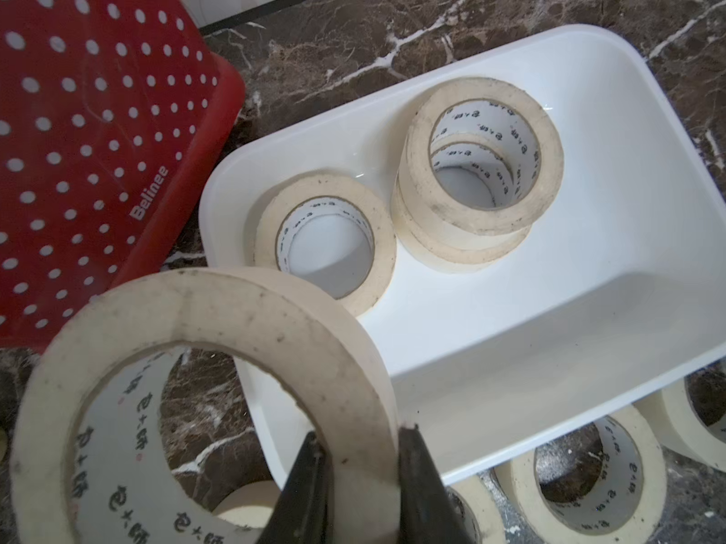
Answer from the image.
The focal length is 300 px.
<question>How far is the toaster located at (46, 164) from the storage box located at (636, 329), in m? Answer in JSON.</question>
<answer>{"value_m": 0.42}</answer>
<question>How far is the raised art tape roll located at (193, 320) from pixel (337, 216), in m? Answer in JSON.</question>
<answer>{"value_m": 0.22}</answer>
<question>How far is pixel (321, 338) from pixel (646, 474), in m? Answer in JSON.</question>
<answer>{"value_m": 0.29}</answer>
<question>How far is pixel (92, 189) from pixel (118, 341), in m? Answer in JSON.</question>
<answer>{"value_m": 0.17}</answer>
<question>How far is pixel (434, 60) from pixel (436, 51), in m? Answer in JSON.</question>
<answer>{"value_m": 0.01}</answer>
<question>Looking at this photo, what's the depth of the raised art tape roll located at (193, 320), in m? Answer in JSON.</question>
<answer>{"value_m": 0.07}</answer>
